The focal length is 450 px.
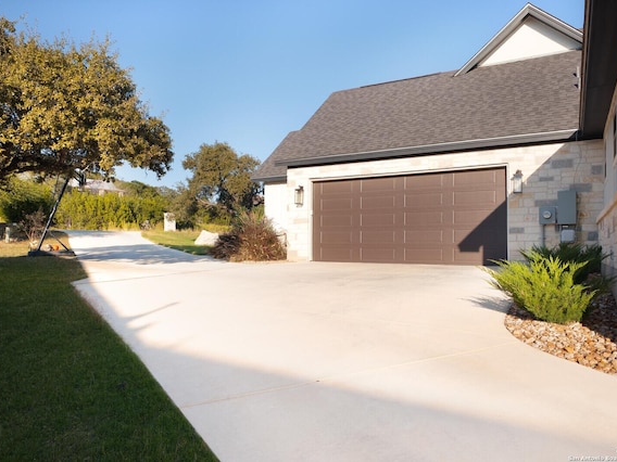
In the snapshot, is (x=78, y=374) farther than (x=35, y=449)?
Yes

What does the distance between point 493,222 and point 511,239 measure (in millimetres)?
599

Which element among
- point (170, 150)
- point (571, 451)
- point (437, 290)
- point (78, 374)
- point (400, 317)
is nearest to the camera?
point (571, 451)

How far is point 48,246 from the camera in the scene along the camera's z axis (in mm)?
16738

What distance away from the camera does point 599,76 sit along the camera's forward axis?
6.40m

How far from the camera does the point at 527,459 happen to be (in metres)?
2.27

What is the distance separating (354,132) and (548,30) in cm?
643

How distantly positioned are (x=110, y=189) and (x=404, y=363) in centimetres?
6067

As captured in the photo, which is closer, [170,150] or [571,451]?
[571,451]

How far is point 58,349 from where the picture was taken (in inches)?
174

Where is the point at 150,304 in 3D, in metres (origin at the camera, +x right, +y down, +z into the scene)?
(-2.32, 1.08, 6.64)

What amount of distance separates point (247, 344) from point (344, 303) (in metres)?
2.29

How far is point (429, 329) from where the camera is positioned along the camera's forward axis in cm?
497

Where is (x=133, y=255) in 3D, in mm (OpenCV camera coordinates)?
(-6146, 857, 15835)

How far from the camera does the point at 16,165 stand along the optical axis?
32.8 feet

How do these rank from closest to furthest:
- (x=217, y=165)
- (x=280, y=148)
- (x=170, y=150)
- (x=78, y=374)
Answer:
(x=78, y=374)
(x=170, y=150)
(x=280, y=148)
(x=217, y=165)

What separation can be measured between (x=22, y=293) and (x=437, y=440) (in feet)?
23.4

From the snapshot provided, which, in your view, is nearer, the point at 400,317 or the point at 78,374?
the point at 78,374

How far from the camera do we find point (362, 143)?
43.9 ft

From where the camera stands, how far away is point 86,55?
31.5 feet

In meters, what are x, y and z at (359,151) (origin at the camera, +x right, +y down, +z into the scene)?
(1.48, -2.33, 13.08)

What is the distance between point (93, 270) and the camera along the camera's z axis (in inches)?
414

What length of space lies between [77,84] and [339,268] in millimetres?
7083
